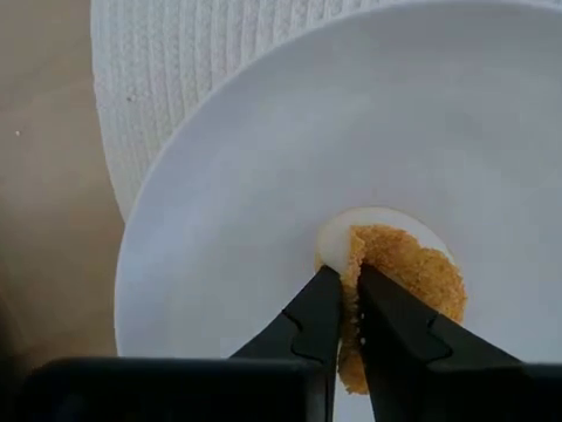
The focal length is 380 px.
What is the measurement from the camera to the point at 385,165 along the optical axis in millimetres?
122

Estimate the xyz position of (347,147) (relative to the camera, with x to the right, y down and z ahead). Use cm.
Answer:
(2.2, -2.1, 12.3)

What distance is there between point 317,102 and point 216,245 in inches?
2.22

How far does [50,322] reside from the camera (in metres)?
0.161

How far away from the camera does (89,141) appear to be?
0.471 ft

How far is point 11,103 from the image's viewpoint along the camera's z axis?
14.7 cm

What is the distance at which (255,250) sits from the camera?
130mm

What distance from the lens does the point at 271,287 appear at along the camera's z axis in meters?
0.133

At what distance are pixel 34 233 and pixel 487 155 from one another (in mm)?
170

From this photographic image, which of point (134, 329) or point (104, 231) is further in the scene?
point (104, 231)

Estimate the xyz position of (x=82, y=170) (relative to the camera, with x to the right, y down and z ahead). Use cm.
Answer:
(-7.5, -1.5, 14.6)

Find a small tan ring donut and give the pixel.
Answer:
(403, 272)

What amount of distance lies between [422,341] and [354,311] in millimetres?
33

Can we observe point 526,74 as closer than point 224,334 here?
Yes

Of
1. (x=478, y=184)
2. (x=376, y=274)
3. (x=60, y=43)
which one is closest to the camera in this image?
(x=376, y=274)

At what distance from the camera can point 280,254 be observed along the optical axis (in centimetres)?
13.2

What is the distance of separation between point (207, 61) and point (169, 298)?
8.1 cm

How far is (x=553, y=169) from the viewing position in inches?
4.45

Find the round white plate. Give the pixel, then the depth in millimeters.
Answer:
(529, 152), 113 millimeters
